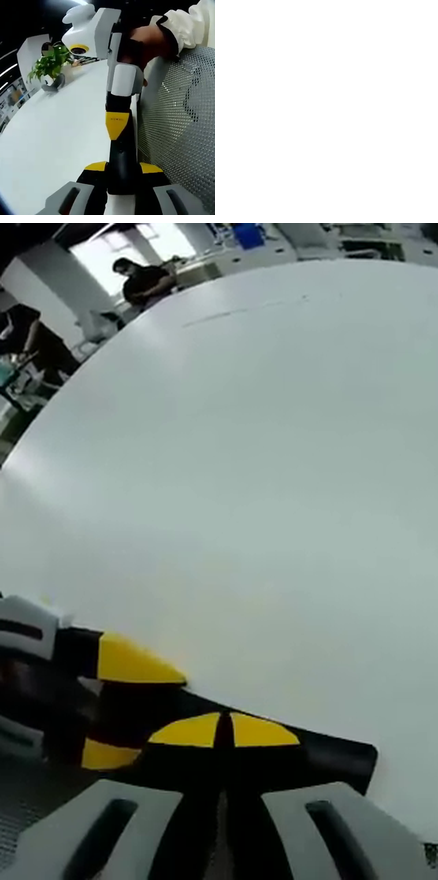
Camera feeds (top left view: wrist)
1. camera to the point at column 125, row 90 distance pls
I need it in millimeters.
83
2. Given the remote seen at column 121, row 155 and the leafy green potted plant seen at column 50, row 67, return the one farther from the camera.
leafy green potted plant
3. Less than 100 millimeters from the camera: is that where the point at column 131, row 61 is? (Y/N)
Y
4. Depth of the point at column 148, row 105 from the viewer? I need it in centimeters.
18.6
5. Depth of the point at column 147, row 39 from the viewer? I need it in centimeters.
7.6
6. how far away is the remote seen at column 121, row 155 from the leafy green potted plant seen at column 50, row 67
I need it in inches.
25.9
